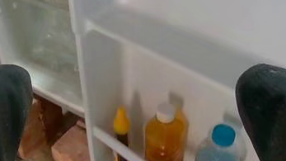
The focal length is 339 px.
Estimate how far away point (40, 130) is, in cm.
100.7
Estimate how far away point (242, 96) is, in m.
0.099
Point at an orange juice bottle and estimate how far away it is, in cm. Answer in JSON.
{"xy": [164, 137], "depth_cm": 52.6}
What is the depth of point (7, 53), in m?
0.960
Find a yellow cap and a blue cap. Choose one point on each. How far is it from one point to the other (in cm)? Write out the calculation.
Yellow cap: at (121, 123), depth ≈ 58.5 cm
Blue cap: at (223, 135), depth ≈ 44.7 cm
Offset across the image ≈ 13.4 cm
Depth offset = 58.5 - 44.7 = 13.8 cm
Straight-line distance = √(offset across the image² + depth offset²) = √(13.4² + 13.8²) = 19.2 cm
